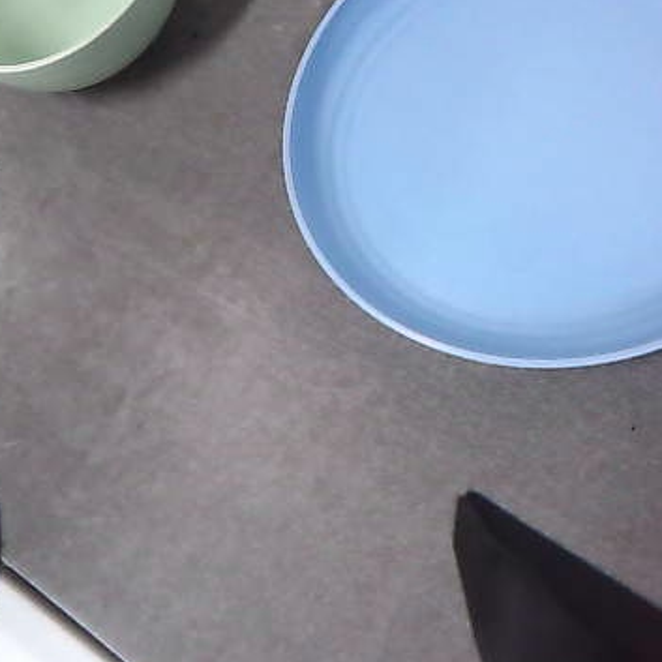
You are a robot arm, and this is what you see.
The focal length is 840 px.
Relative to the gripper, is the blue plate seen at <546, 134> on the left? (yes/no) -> No.
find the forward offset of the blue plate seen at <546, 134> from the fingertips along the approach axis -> Roughly 23.9 centimetres.
